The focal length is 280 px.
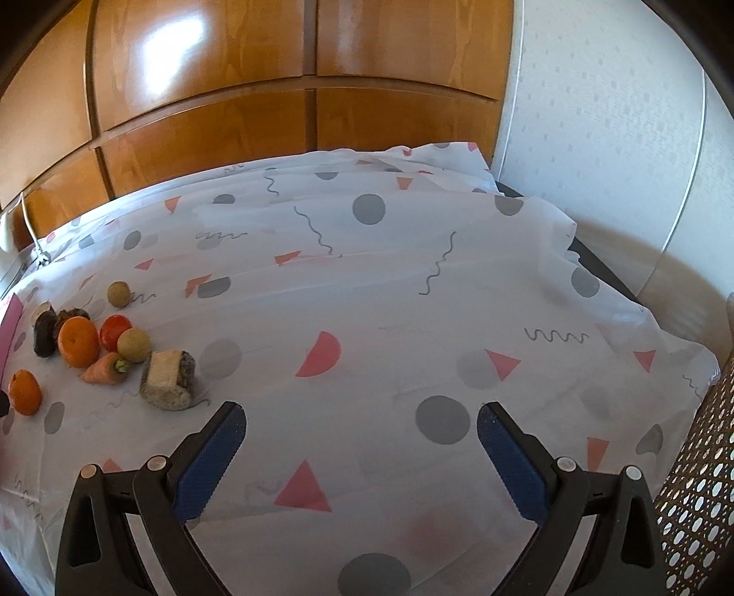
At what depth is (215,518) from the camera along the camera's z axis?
0.10m

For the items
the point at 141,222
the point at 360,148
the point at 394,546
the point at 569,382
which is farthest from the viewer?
the point at 360,148

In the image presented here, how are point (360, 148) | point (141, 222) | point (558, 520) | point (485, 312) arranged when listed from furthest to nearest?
1. point (360, 148)
2. point (141, 222)
3. point (485, 312)
4. point (558, 520)

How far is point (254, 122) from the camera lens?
1.138ft

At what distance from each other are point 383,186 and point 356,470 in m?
0.32

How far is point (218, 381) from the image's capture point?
0.15 metres

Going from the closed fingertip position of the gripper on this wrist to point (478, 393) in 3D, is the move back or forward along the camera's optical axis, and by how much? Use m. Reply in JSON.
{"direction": "forward", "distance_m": 0.026}

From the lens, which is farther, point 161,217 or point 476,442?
point 161,217

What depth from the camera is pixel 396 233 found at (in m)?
0.25

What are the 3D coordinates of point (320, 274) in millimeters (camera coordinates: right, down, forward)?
(-32, -36, 224)

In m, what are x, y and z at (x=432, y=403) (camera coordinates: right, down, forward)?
(0.040, 0.047, 0.151)

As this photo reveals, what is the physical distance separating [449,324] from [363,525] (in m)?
0.14

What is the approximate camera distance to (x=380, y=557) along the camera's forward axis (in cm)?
9.1

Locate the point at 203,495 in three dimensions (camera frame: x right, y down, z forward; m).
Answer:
(-0.049, 0.055, 0.065)

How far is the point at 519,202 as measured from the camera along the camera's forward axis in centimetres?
22.5

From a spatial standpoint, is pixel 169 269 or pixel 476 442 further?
pixel 169 269

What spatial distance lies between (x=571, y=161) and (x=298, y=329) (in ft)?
1.70

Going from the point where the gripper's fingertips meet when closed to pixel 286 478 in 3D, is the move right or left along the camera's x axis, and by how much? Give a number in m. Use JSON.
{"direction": "left", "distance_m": 0.037}

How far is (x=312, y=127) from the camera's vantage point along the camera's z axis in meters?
0.39

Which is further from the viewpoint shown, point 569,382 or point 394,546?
point 569,382

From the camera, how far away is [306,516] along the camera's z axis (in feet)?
0.34

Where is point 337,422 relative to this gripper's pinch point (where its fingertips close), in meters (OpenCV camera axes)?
(-0.013, 0.018, 0.011)

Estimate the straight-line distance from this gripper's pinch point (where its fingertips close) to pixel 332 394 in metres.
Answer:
0.03

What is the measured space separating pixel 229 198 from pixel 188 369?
25.2 centimetres

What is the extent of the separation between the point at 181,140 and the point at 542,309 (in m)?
0.54

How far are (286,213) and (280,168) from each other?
0.617 ft

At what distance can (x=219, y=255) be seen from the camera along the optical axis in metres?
0.25
